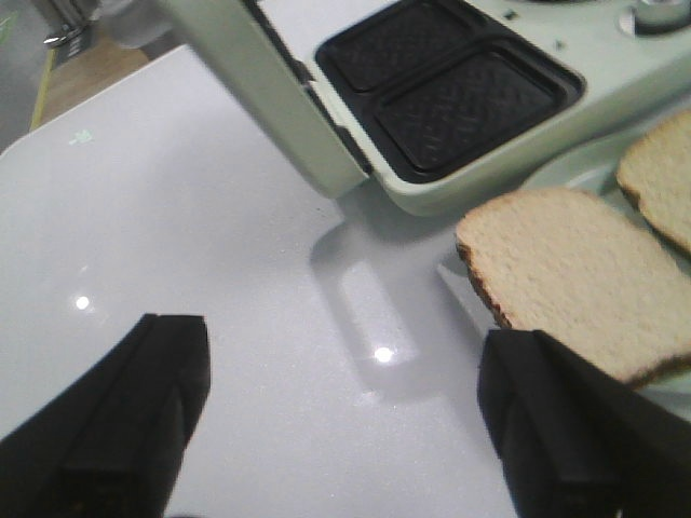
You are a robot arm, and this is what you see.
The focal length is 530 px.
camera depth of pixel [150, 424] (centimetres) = 7.8
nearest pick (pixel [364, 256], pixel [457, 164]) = pixel [457, 164]
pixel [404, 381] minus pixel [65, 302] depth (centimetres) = -17.9
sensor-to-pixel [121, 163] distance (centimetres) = 63.1
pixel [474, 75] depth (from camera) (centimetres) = 39.9
